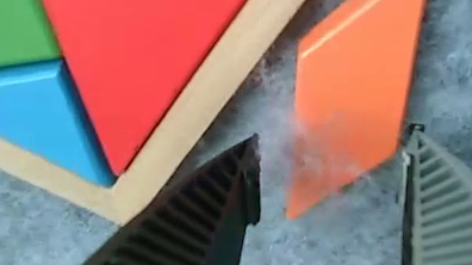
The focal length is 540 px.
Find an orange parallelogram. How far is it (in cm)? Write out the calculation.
Location: (358, 55)
Endpoints: (297, 69), (408, 90)
Size in pixels = sqrt((408 - 297)**2 + (90 - 69)**2) = 113 px
True size ~ 2.5 cm
Distance from the camera = focal length * true size / size in pixels = 540 * 2.5 / 113 = 11.9 cm
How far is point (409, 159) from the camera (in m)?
0.113
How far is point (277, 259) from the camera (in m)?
0.155
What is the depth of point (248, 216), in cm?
12.0
